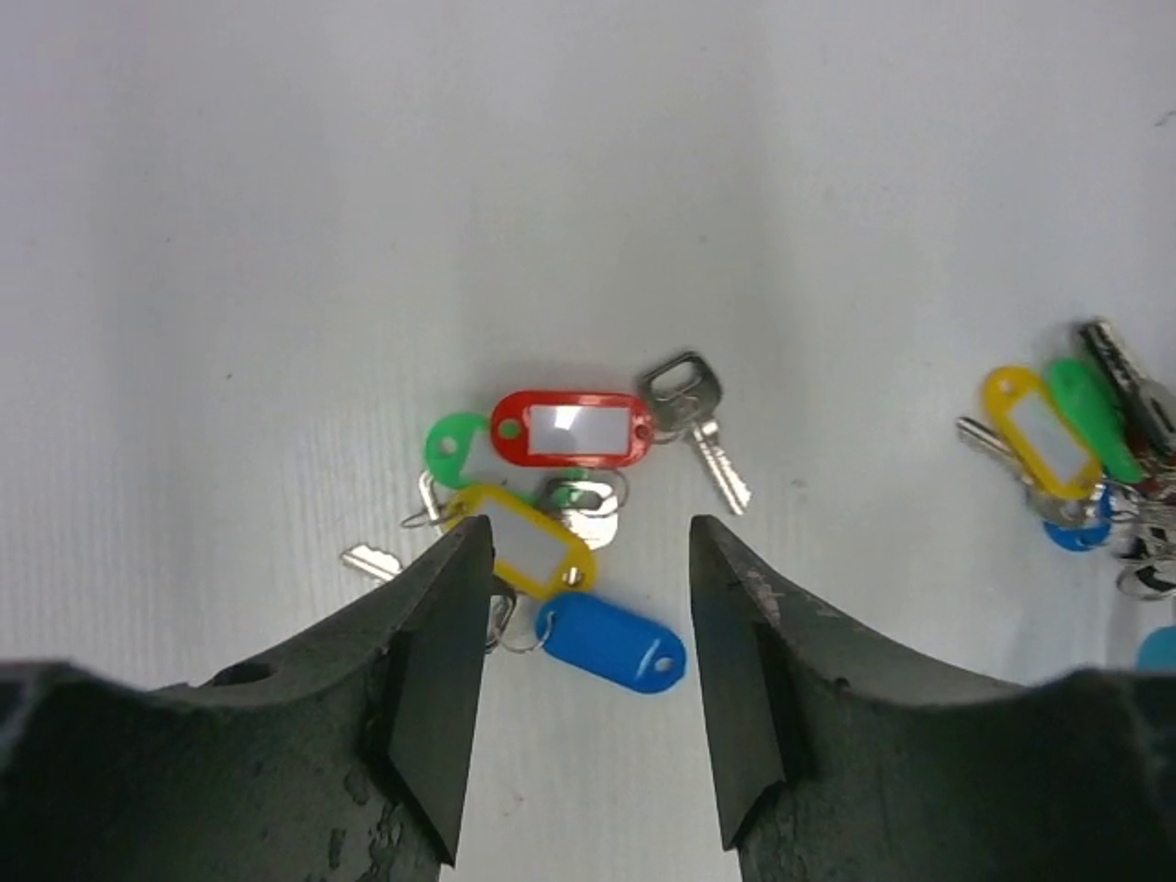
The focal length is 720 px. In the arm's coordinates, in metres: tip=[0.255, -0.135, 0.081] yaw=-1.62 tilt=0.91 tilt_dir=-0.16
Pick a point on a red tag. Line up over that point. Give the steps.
Red tag: pixel (570, 429)
Where the gripper would land: (562, 509)
Offset right in the image ≈ 0.002 m
Offset up in the image ≈ 0.024 m
Image right, in the arm's axes = (cos(yaw), sin(yaw)) = (cos(-1.62), sin(-1.62)) = (-0.049, -0.999)
Image up, in the arm's axes = (-sin(yaw), cos(yaw)) = (0.999, -0.049)
Move = offset right · image right + offset up · image up = 0.002 · (-0.049, -0.999) + 0.024 · (0.999, -0.049) = (0.024, -0.003) m
New position = tip + move = (0.255, -0.135) + (0.024, -0.003) = (0.279, -0.138) m
Length of the move = √(0.024² + (-0.003)²) = 0.024 m
Lined up before the move (within 0.02 m)? 0.024 ≥ 0.02, so no
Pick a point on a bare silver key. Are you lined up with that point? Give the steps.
Bare silver key: pixel (693, 410)
Where the gripper would land: (562, 509)
Offset right in the image ≈ 0.040 m
Offset up in the image ≈ 0.029 m
Image right, in the arm's axes = (cos(yaw), sin(yaw)) = (cos(-1.62), sin(-1.62)) = (-0.049, -0.999)
Image up, in the arm's axes = (-sin(yaw), cos(yaw)) = (0.999, -0.049)
Move = offset right · image right + offset up · image up = 0.040 · (-0.049, -0.999) + 0.029 · (0.999, -0.049) = (0.027, -0.041) m
New position = tip + move = (0.255, -0.135) + (0.027, -0.041) = (0.282, -0.176) m
Length of the move = √(0.027² + (-0.041)²) = 0.049 m
Lined up (within 0.02 m)? 0.049 ≥ 0.02, so no
